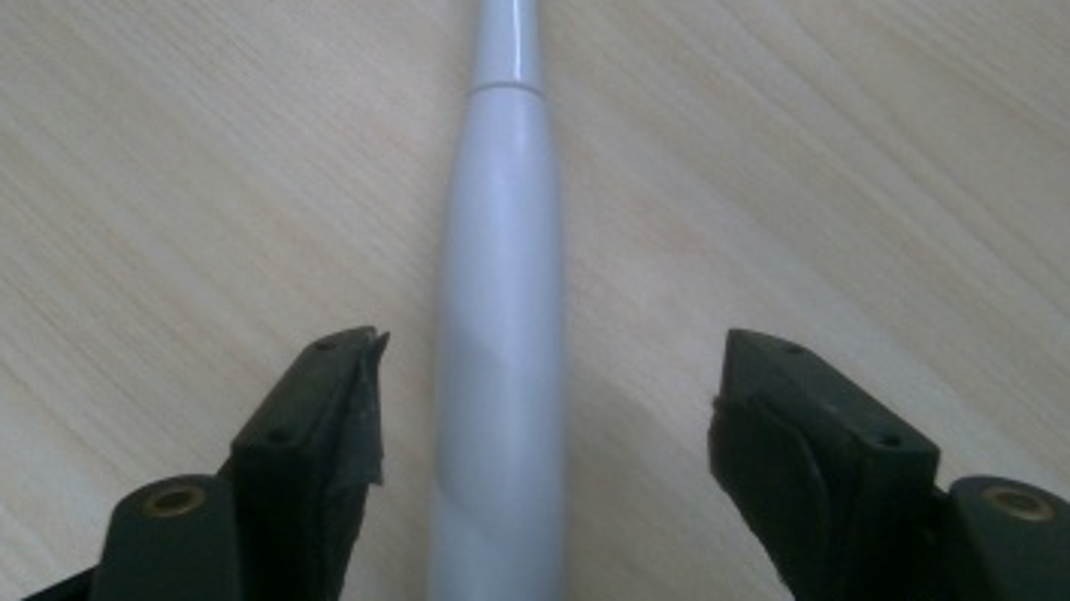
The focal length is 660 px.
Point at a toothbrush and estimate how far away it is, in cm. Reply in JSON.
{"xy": [497, 593], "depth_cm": 11.6}
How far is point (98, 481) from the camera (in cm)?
14.2
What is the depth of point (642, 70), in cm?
15.3
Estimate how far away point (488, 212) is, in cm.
12.9
